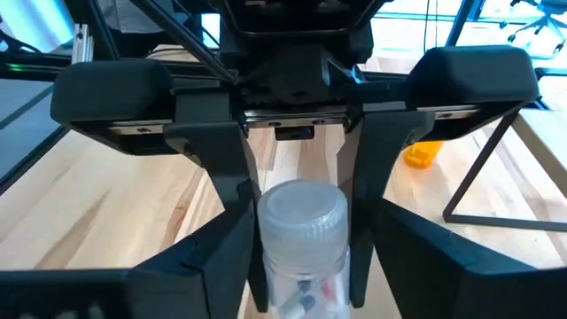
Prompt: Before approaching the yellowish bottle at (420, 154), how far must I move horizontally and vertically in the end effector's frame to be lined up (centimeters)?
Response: To line the gripper up with the yellowish bottle at (420, 154) in its own frame, it should move 16.0 cm to the right and 7.0 cm down.

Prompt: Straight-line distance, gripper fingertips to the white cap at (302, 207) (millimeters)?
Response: The distance separating the white cap at (302, 207) from the fingertips is 10 mm.

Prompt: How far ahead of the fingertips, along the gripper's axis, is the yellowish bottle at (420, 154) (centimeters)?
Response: The remaining forward travel before the fingers are even with the yellowish bottle at (420, 154) is 26.2 cm.

